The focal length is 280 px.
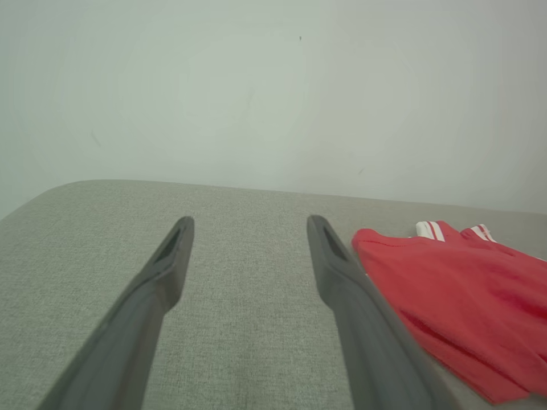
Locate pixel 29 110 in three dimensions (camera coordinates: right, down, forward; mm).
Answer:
(-487, -189, 491)

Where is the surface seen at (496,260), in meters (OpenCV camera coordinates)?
(0.194, 0.048, 0.256)

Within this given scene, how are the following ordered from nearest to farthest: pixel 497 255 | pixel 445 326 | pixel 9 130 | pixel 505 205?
pixel 445 326 < pixel 497 255 < pixel 9 130 < pixel 505 205

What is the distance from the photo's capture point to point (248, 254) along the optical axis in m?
0.286

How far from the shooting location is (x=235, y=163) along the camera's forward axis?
585 millimetres

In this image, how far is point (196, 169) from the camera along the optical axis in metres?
0.583

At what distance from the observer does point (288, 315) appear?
229 mm

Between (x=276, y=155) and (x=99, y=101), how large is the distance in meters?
0.369

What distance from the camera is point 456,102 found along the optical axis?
1.902ft

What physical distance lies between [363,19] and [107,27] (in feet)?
1.493

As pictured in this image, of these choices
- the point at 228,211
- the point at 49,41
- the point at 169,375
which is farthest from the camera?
the point at 49,41

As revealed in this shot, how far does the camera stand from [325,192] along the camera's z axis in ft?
2.101

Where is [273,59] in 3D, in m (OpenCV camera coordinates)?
(0.000, -0.269, 0.504)

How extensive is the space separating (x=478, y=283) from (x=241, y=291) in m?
0.201

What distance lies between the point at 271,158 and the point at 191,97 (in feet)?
0.661

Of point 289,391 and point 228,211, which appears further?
point 228,211

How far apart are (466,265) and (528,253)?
0.201 meters

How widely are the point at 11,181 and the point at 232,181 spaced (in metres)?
0.498

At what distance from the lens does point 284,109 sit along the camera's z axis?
1.790ft

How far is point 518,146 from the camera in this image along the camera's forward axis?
640 millimetres

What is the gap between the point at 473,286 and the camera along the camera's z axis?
246 millimetres

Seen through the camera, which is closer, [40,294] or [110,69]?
[40,294]
